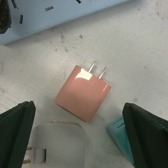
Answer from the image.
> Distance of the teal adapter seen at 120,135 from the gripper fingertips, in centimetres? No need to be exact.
5
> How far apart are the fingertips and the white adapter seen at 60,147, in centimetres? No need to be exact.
6
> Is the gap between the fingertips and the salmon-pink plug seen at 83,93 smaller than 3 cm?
yes
